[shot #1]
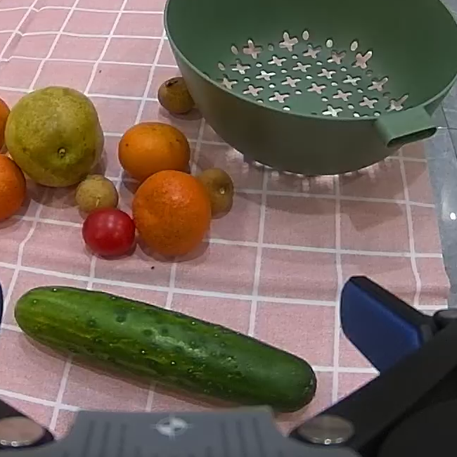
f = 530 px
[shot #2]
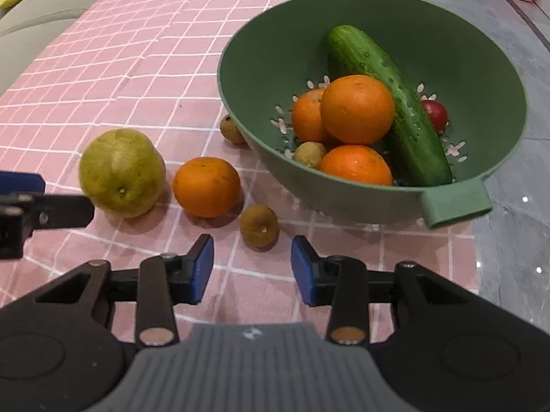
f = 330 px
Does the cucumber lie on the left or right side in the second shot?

Right

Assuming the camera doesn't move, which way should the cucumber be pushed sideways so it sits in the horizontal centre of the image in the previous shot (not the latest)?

Right

